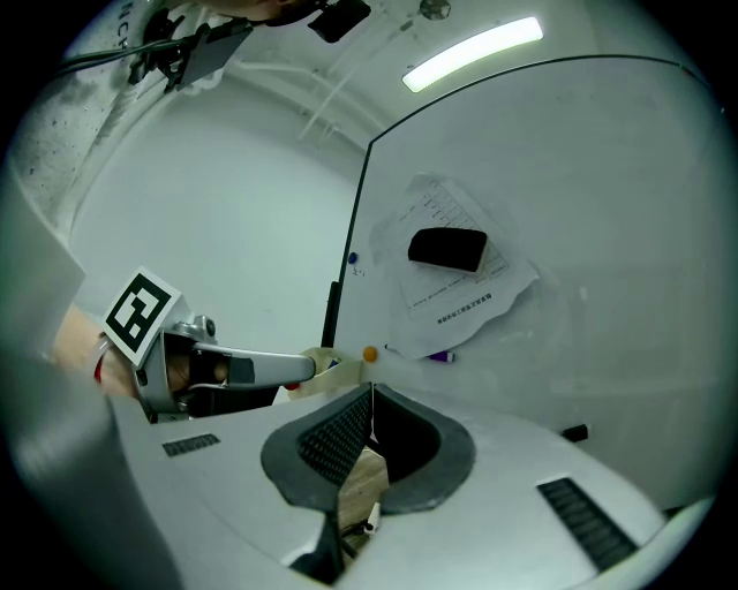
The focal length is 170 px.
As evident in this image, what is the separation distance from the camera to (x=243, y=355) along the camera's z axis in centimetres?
11.6

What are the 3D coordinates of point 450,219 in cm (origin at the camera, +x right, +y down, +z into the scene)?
(12.2, -12.1, 24.8)

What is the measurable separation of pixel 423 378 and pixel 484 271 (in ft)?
0.54

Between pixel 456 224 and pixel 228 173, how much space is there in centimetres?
192.0

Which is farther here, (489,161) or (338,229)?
(338,229)

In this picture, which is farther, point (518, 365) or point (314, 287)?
point (314, 287)

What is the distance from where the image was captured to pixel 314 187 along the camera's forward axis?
5.460ft

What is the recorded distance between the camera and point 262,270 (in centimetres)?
135.6

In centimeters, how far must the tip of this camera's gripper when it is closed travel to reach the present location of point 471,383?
15.1

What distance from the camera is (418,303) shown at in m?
0.26

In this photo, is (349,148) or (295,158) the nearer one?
(295,158)

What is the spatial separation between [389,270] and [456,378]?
0.21 metres

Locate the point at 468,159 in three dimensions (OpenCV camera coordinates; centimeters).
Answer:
(17.1, -24.4, 23.9)

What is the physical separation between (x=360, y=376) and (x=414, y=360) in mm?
123

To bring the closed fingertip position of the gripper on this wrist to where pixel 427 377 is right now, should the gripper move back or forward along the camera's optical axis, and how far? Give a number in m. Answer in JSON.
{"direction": "forward", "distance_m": 0.113}

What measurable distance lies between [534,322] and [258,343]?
5.558 ft

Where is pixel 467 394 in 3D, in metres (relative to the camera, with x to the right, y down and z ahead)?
(0.113, 0.117, 0.177)

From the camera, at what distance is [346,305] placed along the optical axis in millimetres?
395

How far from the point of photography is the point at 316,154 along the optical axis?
65.29 inches

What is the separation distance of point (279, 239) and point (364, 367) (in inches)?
61.59

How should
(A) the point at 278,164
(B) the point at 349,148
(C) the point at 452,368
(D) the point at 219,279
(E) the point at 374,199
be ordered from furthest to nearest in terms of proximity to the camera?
(B) the point at 349,148
(A) the point at 278,164
(D) the point at 219,279
(E) the point at 374,199
(C) the point at 452,368

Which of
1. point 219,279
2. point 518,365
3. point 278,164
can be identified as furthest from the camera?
point 278,164

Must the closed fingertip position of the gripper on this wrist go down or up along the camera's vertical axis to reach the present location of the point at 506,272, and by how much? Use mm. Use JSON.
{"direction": "up", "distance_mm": 82}

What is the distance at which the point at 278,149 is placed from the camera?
1366mm

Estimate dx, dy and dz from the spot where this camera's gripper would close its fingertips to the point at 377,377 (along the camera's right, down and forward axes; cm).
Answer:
(1.6, 8.5, 17.4)

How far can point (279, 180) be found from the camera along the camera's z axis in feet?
4.64

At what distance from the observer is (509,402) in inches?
5.59
